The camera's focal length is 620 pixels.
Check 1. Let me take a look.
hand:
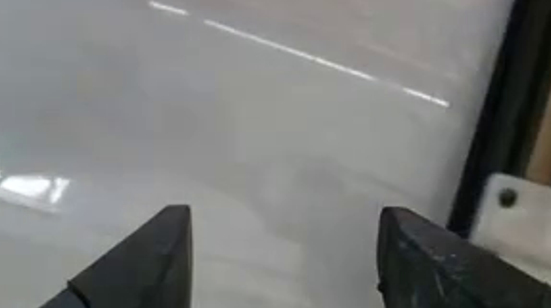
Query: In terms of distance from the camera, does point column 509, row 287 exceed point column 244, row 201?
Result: No
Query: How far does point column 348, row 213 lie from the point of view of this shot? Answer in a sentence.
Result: The z-distance from the camera to point column 348, row 213 is 297 millimeters.
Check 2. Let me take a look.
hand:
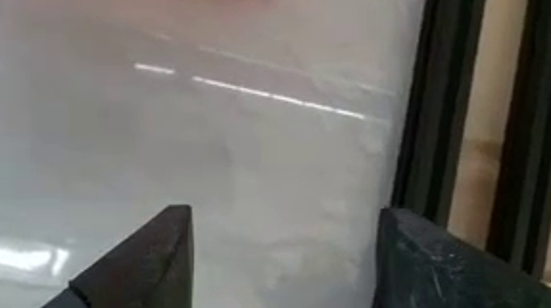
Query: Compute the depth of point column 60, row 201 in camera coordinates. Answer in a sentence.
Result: Seen from the camera, point column 60, row 201 lies at a depth of 261 millimeters.
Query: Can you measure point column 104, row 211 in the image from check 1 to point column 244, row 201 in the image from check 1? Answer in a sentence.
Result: The estimated distance from point column 244, row 201 in the image from check 1 to point column 104, row 211 in the image from check 1 is 62 millimeters.
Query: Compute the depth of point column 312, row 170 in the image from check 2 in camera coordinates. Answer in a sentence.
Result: The distance between the camera and point column 312, row 170 in the image from check 2 comes out to 290 millimeters.
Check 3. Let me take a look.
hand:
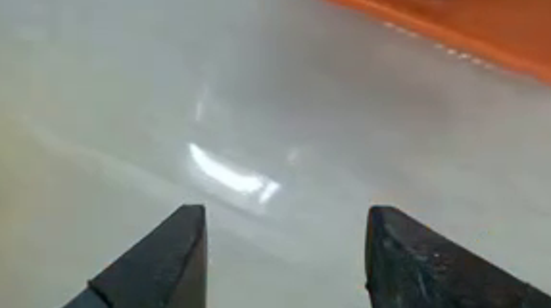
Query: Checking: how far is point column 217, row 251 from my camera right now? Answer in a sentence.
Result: The image puts point column 217, row 251 at a depth of 309 millimeters.
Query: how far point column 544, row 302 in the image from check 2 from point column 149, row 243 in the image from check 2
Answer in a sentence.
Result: Point column 149, row 243 in the image from check 2 lies at a distance from point column 544, row 302 in the image from check 2 of about 51 millimeters.
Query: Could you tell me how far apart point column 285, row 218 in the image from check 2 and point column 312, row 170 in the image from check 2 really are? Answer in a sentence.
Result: Point column 312, row 170 in the image from check 2 lies at a distance from point column 285, row 218 in the image from check 2 of about 25 millimeters.
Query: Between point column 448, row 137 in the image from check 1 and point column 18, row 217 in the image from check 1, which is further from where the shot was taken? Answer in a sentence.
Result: For point column 18, row 217 in the image from check 1 versus point column 448, row 137 in the image from check 1, the deeper object is point column 448, row 137 in the image from check 1.
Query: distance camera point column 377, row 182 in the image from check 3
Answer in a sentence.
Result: Along the camera's viewing axis, point column 377, row 182 in the image from check 3 is 298 millimeters out.
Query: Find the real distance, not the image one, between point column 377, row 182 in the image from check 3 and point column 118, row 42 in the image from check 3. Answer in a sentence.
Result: Point column 377, row 182 in the image from check 3 and point column 118, row 42 in the image from check 3 are 141 millimeters apart.
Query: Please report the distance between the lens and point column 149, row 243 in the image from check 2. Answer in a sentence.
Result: The image puts point column 149, row 243 in the image from check 2 at a depth of 88 millimeters.
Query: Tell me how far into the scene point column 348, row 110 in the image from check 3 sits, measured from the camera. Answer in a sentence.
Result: Looking through the camera, point column 348, row 110 in the image from check 3 is about 294 millimeters away.
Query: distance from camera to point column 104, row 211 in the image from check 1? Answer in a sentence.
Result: From the lens, point column 104, row 211 in the image from check 1 is about 265 millimeters away.
